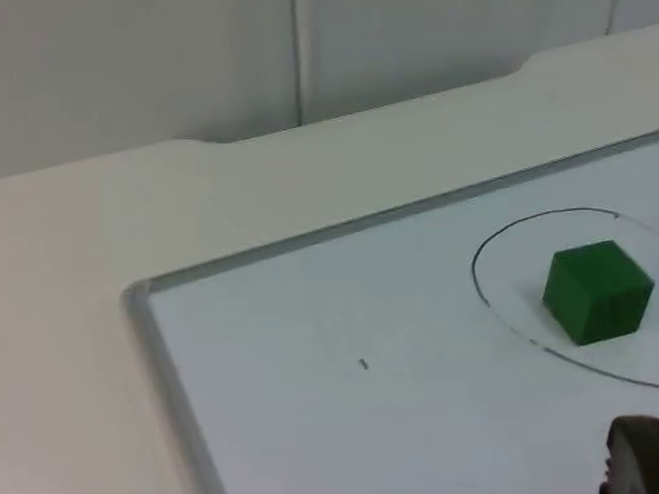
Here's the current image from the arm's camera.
> Looking at this photo, what's the depth of the spot at pixel (22, 147)?
(a) 154.9 inches (b) 29.1 inches (c) 88.7 inches (d) 50.8 inches
b
> Tell me if the spot at pixel (192, 236) is beyond 64 inches from the camera.
(a) No (b) Yes
a
> Identify the one closer to the camera: the green cube near (597, 293) or the spot at pixel (201, 197).
(a) the green cube near (597, 293) (b) the spot at pixel (201, 197)
a
